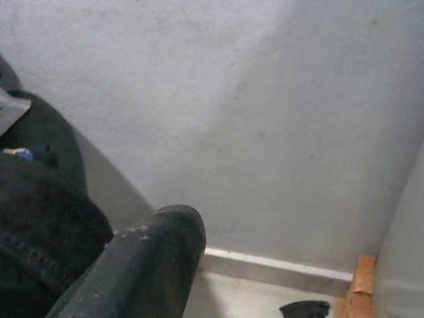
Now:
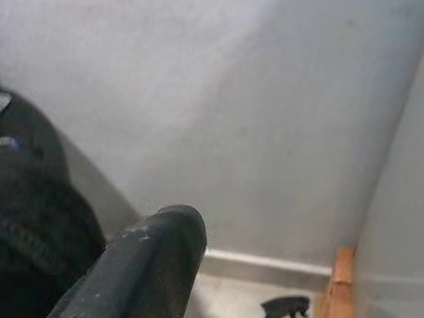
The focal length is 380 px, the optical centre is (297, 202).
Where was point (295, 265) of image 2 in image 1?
[315, 270]
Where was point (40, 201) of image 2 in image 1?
[50, 215]
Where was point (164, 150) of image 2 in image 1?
[182, 153]
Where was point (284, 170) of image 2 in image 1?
[304, 176]
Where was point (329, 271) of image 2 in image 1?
[350, 278]
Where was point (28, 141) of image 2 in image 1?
[44, 148]
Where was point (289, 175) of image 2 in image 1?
[309, 180]
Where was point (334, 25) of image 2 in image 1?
[357, 26]
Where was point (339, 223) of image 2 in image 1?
[362, 230]
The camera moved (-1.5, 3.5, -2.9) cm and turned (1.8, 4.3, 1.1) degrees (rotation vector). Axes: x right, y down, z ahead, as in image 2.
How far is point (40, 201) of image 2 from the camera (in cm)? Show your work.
Match in image 1: (50, 215)
Lens distortion: small
Without the rotation = (50, 215) rotated by (-1.8, -4.3, -1.1) degrees = (7, 233)
Parallax in x = 7 - 40 = -33 px
Pixels from centre = 7 - 297 = -290 px
Depth = (focal length * move right - pixels from centre * move ahead) / parallax = (380 * (-1.5) - (-290) * (-2.9)) / (-33) = (-570 - 841) / (-33) = -1411 / (-33) = 42.8 cm
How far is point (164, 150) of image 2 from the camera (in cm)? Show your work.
Match in image 1: (182, 153)
Lens distortion: small
Without the rotation = (182, 153) rotated by (-1.8, -4.3, -1.1) degrees = (150, 167)
Parallax in y = 167 - 150 = 17 px
Pixels from centre = 167 - 202 = -35 px
Depth = (focal length * move down - pixels from centre * move ahead) / parallax = (380 * 3.5 - (-35) * (-2.9)) / 17 = (1330 - 101.5) / 17 = 1228.5 / 17 = 72.3 cm
